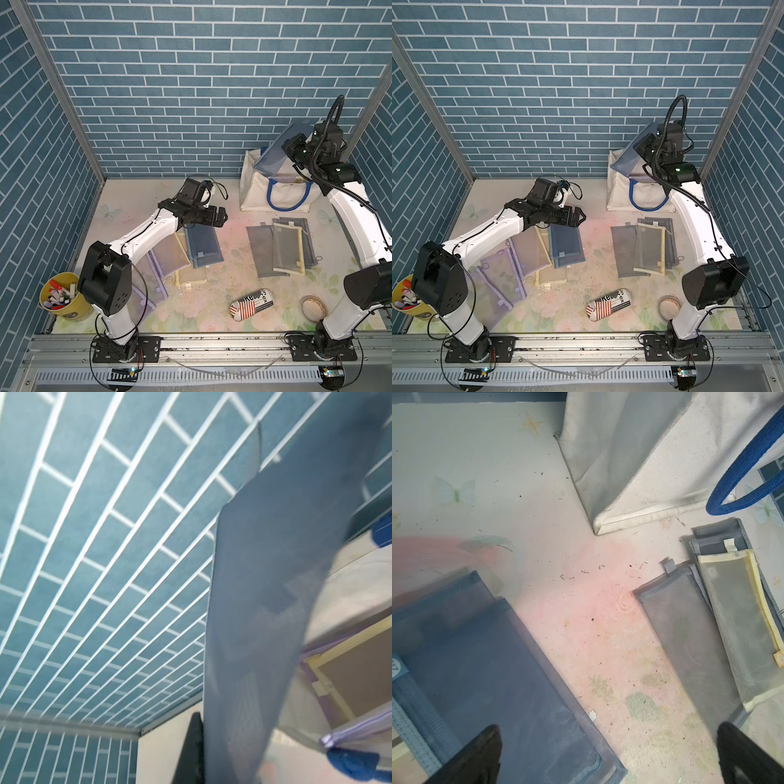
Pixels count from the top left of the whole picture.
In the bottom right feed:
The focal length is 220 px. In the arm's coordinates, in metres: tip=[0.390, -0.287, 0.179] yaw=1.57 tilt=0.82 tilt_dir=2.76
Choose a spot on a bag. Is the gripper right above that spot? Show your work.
Bag: pixel (624, 453)
Spot straight below the gripper: (555, 692)
Error right in the picture ≈ 0.047 m
Error up in the picture ≈ 0.234 m
Picture right, in the arm's axes = (cos(yaw), sin(yaw)) = (cos(1.57), sin(1.57)) = (0.001, 1.000)
Picture up, in the arm's axes = (-sin(yaw), cos(yaw)) = (-1.000, 0.001)
Move = error right * picture right + error up * picture up = 0.047 * (0.001, 1.000) + 0.234 * (-1.000, 0.001) = (-0.234, 0.047) m
Target = tip + move = (0.390, -0.287) + (-0.234, 0.047) = (0.156, -0.240) m
Length of the move = sqrt((-0.234)^2 + 0.047^2) = 0.239 m
Lined up (within 0.02 m)? 0.239 >= 0.02, so no
